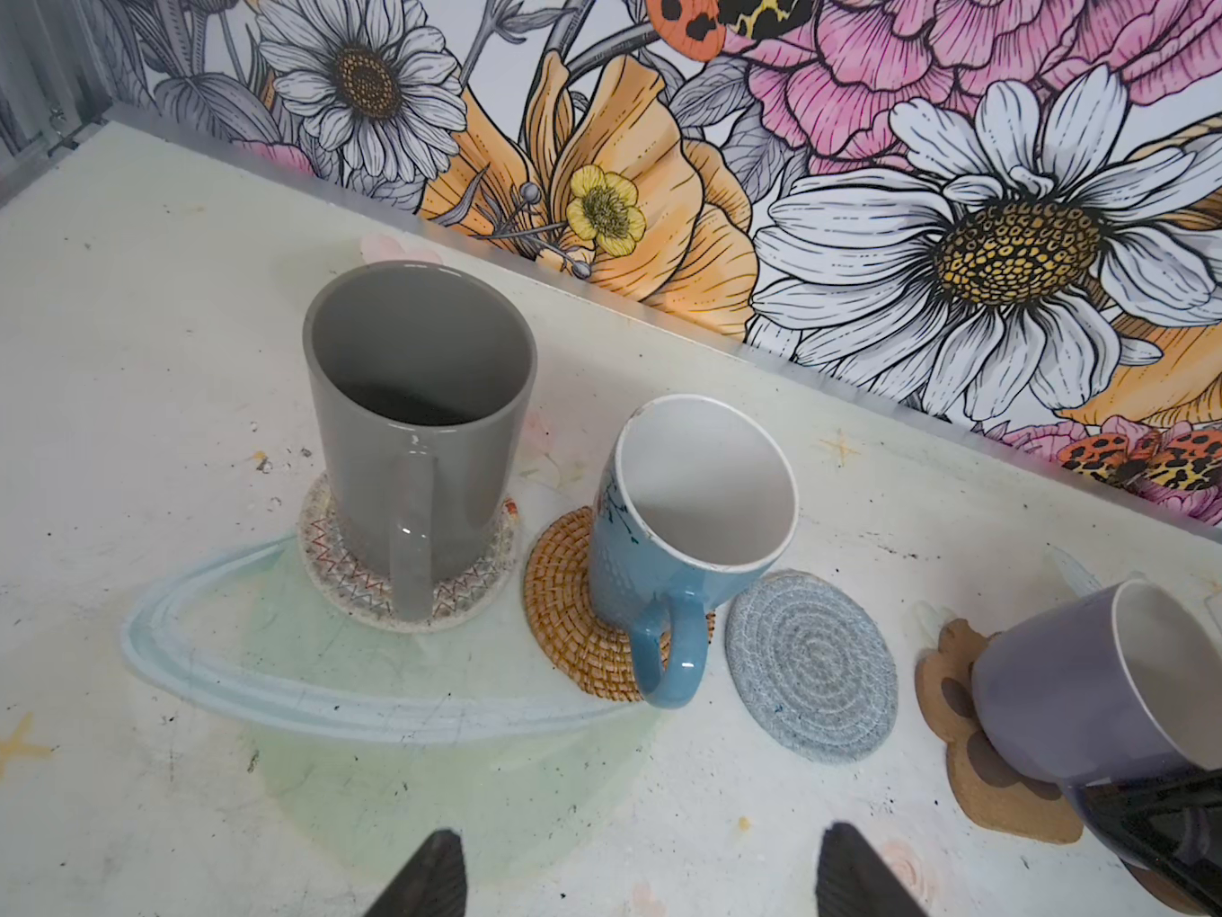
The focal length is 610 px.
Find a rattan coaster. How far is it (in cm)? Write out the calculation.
Pixel: (562, 597)
Endpoints: (548, 527), (598, 697)
Apparent size = √((598 − 548)² + (697 − 527)²) = 177 px
True size ≈ 9.1 cm
Depth = focal length × true size ÷ apparent size = 610 × 9.1 ÷ 177 = 31.4 cm
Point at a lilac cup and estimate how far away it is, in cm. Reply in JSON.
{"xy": [1093, 692], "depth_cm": 28.6}
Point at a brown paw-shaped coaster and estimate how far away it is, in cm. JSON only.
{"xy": [1004, 804], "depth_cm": 34.4}
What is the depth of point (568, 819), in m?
0.272
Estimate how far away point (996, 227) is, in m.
0.416
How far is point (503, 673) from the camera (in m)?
0.295
